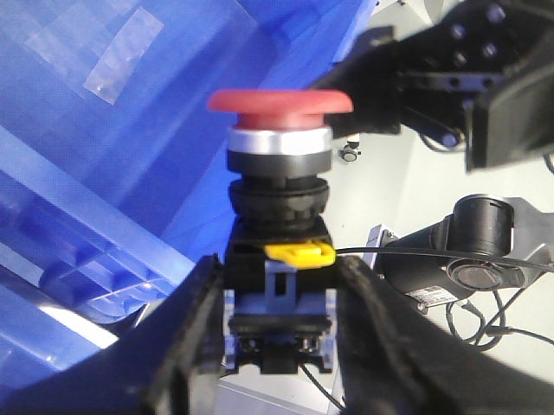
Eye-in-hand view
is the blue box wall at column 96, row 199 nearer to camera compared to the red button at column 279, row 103 nope
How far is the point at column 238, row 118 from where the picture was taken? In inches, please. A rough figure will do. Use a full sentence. Measured from the camera, the point at column 238, row 118 is 5 inches away.
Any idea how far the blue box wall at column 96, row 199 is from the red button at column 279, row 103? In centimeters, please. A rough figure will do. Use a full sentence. The direct distance between the blue box wall at column 96, row 199 and the red button at column 279, row 103 works out to 12 centimeters.
